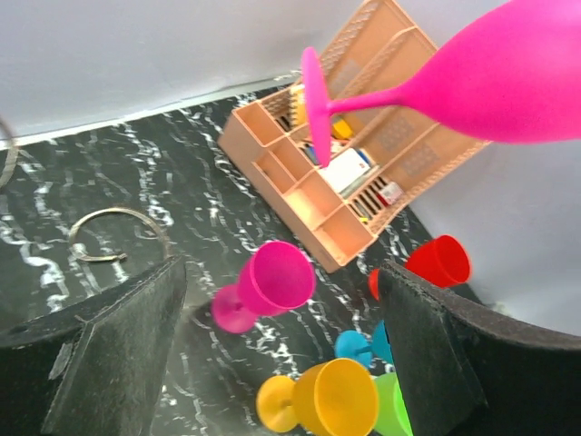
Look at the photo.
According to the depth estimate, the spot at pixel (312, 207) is 676mm from the camera.
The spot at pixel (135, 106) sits 615mm from the camera.
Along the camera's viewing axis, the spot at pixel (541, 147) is 673mm out.
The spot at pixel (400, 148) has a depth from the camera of 780mm.
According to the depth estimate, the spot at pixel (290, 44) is 782mm from the camera.
